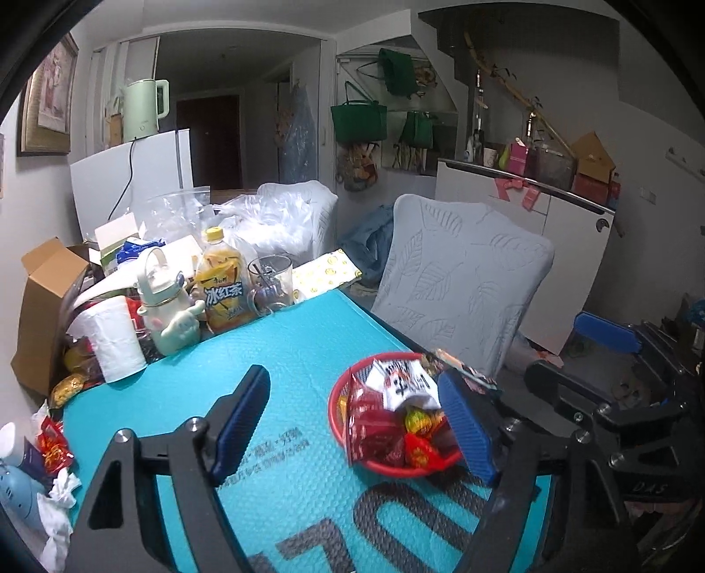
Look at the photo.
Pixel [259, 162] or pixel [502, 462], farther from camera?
pixel [259, 162]
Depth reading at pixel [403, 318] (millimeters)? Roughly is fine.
729 millimetres
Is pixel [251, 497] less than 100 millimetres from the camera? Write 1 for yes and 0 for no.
0
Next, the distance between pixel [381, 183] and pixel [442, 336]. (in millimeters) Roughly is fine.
1888 millimetres
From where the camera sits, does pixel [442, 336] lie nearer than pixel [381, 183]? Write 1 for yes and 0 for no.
1
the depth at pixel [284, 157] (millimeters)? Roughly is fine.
2087 millimetres
